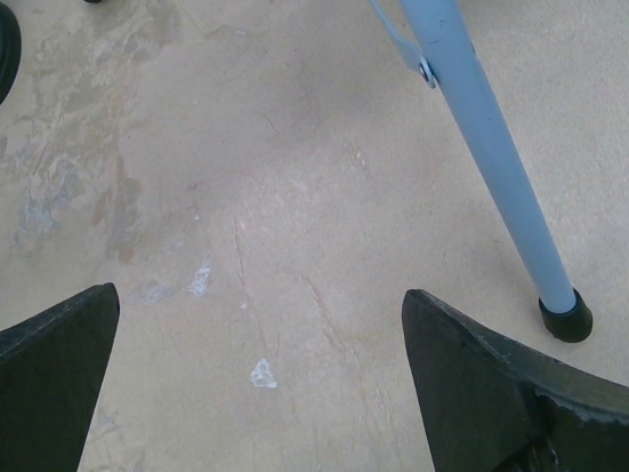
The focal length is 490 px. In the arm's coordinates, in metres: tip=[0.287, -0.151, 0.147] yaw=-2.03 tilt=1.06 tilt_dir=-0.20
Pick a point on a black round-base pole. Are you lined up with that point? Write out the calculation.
Black round-base pole: at (567, 326)
Spot straight below the gripper: (369, 296)
Offset right in the picture ≈ 0.093 m
Offset up in the picture ≈ -0.012 m
Picture right, in the arm's axes = (cos(yaw), sin(yaw)) = (cos(-2.03), sin(-2.03)) = (-0.443, -0.896)
Picture up, in the arm's axes = (-sin(yaw), cos(yaw)) = (0.896, -0.443)
Move = offset right · picture right + offset up · picture up = 0.093 · (-0.443, -0.896) + (-0.012) · (0.896, -0.443) = (-0.052, -0.078) m
Goal = tip + move = (0.287, -0.151) + (-0.052, -0.078) = (0.235, -0.229) m
Distance to move = √((-0.052)² + (-0.078)²) = 0.094 m
Lined up (within 0.02 m)? 0.094 ≥ 0.02, so no
